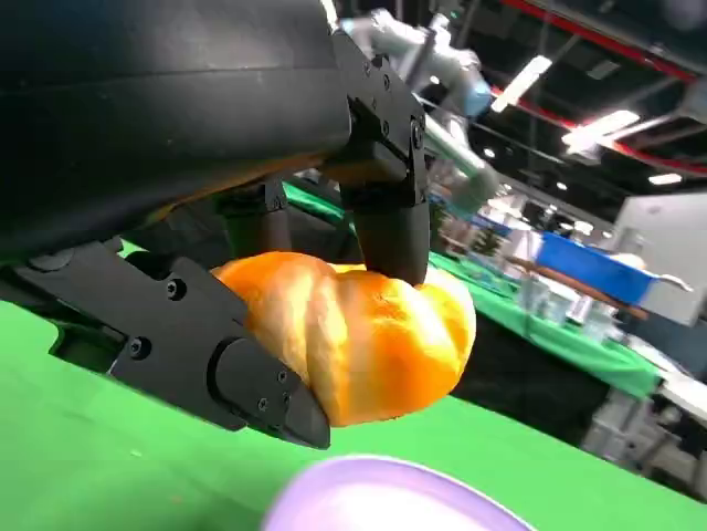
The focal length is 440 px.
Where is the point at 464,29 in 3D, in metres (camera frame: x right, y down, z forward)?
(1.192, -2.713, 4.907)

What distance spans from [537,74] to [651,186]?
6.722 ft

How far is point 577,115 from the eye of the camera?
5842 mm

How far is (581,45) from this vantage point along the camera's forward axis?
4528 mm

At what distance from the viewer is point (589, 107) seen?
18.398 feet

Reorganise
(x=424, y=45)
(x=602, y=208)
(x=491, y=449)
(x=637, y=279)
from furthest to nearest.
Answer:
(x=602, y=208), (x=637, y=279), (x=424, y=45), (x=491, y=449)

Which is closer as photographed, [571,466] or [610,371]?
[571,466]

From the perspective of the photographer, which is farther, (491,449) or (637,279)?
(637,279)

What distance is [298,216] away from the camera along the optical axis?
2.724ft

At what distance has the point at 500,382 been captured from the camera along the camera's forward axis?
848 millimetres

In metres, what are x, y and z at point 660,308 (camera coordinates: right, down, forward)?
(0.794, 0.108, 1.138)

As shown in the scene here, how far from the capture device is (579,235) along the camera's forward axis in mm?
6039

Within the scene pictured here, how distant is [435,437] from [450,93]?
1.569 m

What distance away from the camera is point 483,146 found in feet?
20.011

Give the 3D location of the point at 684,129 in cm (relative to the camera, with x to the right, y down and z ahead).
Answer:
(379.3, -160.9, 502.2)

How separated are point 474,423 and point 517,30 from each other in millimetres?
5405

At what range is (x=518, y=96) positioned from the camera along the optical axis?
5929 mm

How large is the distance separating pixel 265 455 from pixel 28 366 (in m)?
0.142

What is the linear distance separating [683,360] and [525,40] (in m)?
4.559

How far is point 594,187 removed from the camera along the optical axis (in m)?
5.834

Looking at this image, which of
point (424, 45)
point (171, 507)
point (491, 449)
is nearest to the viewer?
point (171, 507)

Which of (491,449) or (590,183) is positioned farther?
(590,183)

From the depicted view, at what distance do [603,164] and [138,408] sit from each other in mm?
6704
